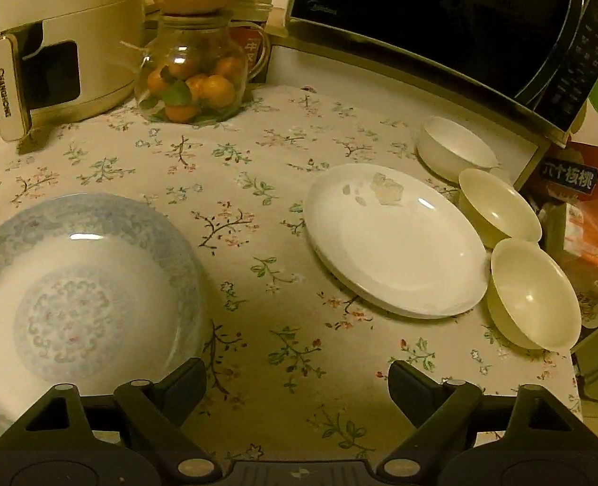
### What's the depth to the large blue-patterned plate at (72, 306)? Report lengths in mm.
About 183 mm

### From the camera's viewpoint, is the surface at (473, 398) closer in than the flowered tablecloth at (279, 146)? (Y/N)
Y

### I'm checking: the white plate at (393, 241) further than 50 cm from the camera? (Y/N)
N

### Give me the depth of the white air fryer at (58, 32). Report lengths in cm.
About 25.5 cm

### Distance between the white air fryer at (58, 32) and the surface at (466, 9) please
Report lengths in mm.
About 475 mm

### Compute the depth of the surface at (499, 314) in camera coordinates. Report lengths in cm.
About 25.1 cm

